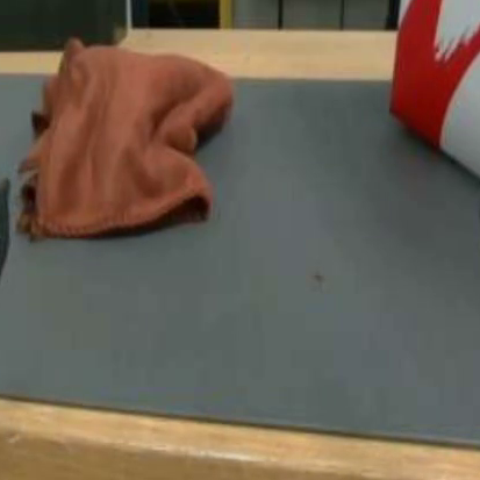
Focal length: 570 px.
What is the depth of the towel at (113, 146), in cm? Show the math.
True size ~ 9.2 cm
Endpoints: (35, 135), (195, 159)
Apparent size = sqrt((195 - 35)**2 + (159 - 135)**2) = 162 px
Depth = focal length * true size / apparent size = 570 * 9.2 / 162 = 32.4 cm
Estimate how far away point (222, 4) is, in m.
2.347
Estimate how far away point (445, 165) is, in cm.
35.4
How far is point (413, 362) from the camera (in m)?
0.200
